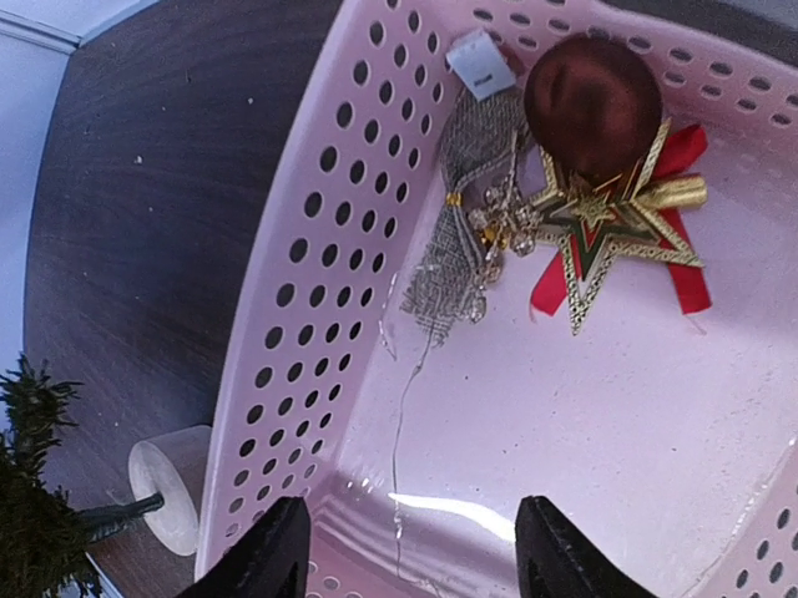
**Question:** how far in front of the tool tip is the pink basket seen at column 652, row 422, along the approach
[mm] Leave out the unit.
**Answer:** 48

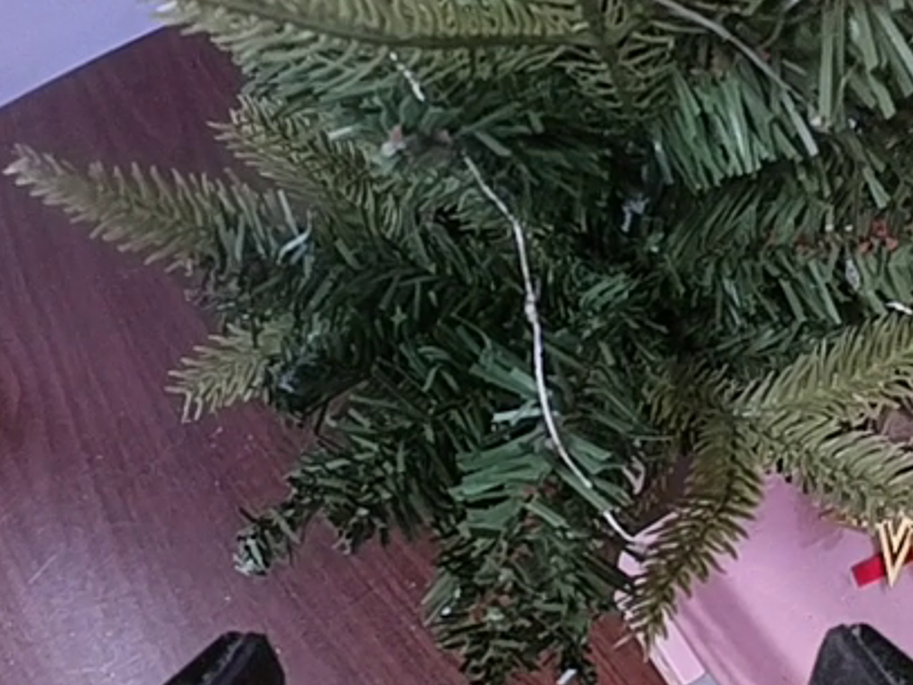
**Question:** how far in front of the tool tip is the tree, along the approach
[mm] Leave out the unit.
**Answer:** 90

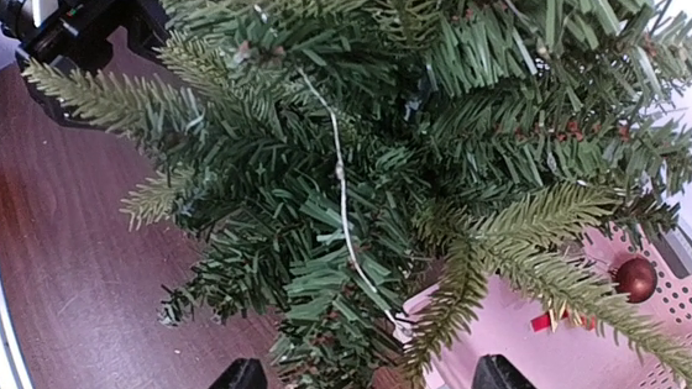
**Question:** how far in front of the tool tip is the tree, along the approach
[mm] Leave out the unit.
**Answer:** 76

